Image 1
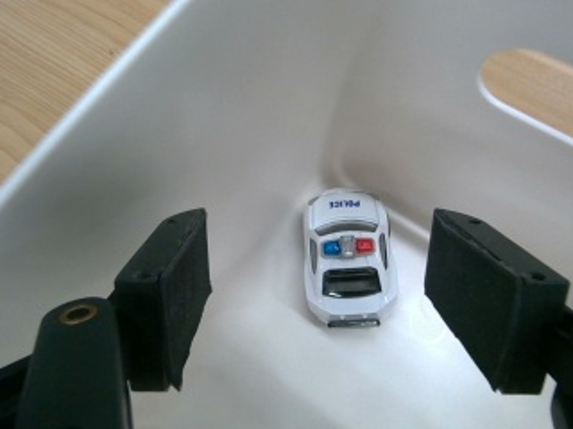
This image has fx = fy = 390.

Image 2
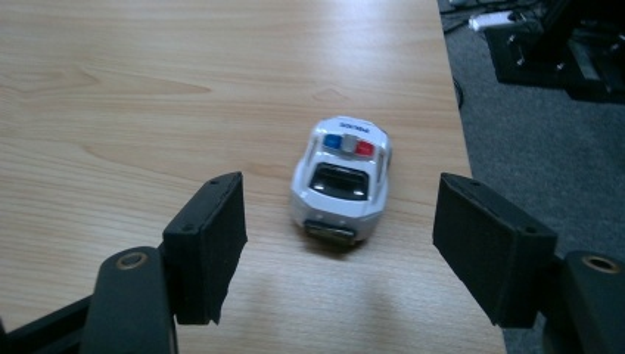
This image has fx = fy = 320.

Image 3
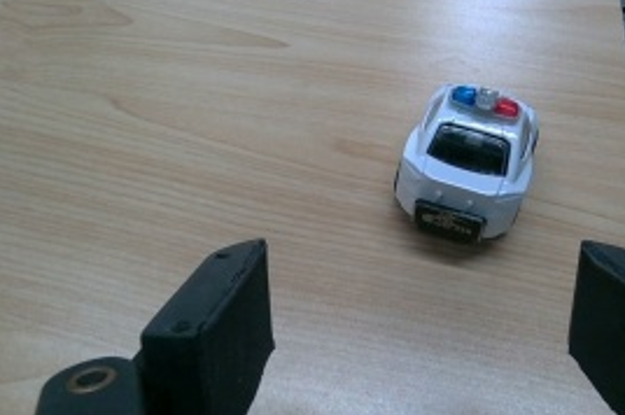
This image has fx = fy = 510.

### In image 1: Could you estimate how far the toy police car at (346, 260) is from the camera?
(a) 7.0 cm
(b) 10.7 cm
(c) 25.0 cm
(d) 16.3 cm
d

